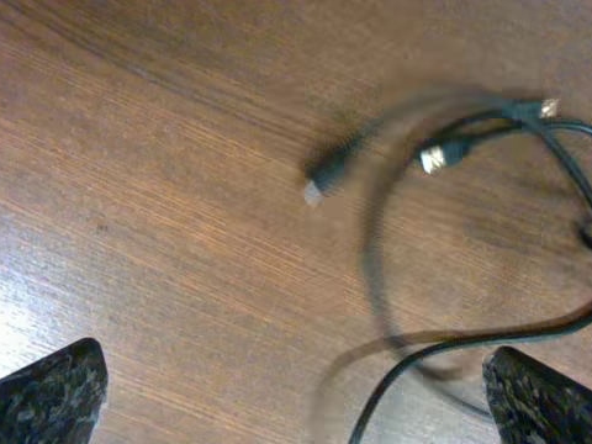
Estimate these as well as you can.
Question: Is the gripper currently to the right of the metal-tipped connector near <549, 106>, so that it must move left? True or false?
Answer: false

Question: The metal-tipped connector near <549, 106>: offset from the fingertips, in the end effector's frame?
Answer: 0.164 metres to the right / 0.025 metres up / 0.203 metres forward

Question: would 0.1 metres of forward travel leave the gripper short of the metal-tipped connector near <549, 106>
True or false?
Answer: true

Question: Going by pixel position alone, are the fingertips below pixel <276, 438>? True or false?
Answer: false

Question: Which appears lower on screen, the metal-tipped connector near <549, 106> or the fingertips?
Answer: the fingertips

